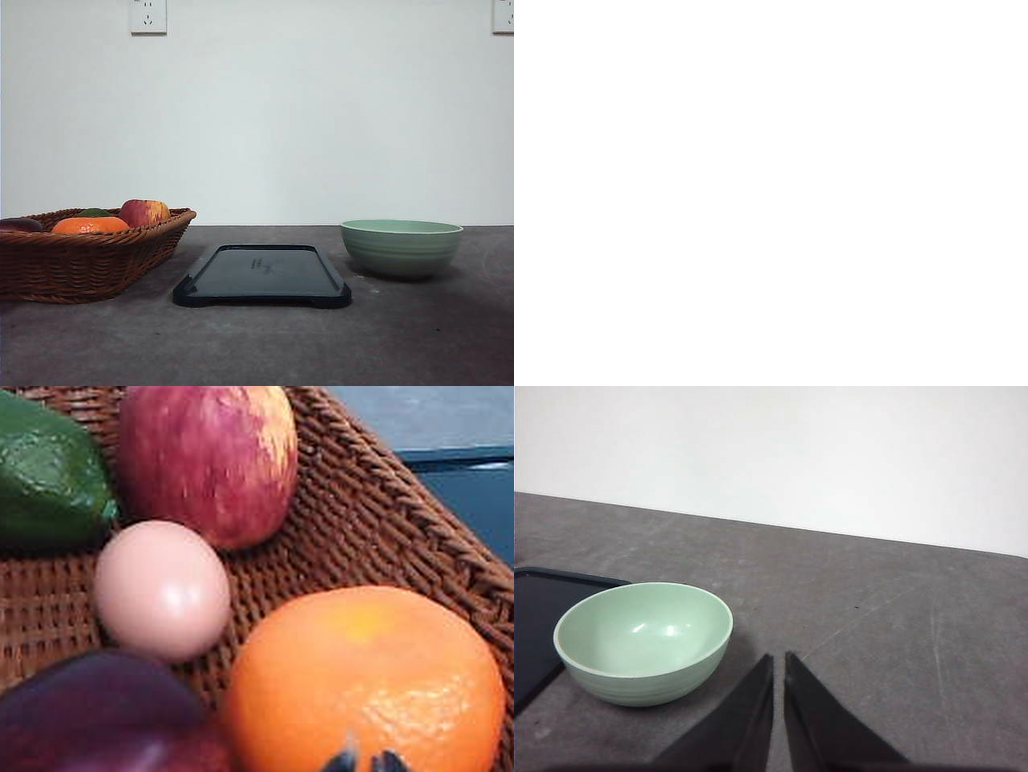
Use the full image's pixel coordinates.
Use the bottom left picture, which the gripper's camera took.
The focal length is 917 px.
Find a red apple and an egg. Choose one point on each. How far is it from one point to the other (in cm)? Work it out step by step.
Red apple: pixel (207, 454), depth ≈ 33.5 cm
Egg: pixel (160, 589), depth ≈ 28.9 cm
Gap across the image ≈ 4.8 cm
Depth gap = 33.5 - 28.9 = 4.6 cm
Total distance = √(gap across the image² + depth gap²) = √(4.8² + 4.6²) = 6.6 cm
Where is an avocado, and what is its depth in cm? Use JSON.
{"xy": [5, 467], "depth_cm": 32.7}
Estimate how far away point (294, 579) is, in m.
0.372
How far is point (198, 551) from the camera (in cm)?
30.9
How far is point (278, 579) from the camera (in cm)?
37.1
